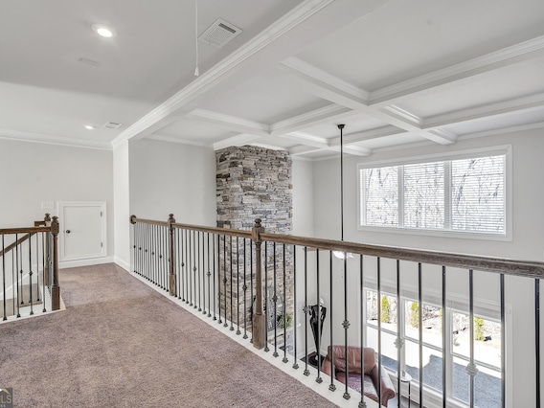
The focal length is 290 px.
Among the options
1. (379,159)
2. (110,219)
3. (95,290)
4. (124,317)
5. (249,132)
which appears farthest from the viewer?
(379,159)

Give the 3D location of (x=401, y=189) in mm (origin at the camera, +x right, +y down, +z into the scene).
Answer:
(2773, -322, 6450)

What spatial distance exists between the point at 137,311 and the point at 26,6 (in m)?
2.86

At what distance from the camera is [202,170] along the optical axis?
600cm

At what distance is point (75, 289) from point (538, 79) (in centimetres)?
608

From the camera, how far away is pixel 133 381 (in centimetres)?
199

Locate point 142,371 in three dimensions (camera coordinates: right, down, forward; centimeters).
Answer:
(-96, 123, 212)

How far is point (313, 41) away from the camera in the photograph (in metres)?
2.08

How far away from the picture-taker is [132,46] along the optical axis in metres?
2.37

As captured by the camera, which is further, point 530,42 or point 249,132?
point 249,132

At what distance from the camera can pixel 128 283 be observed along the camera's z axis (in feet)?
14.0

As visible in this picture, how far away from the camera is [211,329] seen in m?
2.82

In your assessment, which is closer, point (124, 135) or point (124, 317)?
point (124, 317)

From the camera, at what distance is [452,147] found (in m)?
5.66

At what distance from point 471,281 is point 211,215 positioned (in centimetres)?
521

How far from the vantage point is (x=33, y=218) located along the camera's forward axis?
4912 mm

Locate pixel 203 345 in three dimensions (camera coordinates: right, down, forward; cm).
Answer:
(-59, 122, 251)

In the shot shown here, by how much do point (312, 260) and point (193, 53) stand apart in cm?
628

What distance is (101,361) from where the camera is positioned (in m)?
2.23

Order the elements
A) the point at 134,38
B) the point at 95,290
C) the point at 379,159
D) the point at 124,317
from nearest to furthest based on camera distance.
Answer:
the point at 134,38
the point at 124,317
the point at 95,290
the point at 379,159

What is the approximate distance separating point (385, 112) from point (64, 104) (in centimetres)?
408

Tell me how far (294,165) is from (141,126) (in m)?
4.13
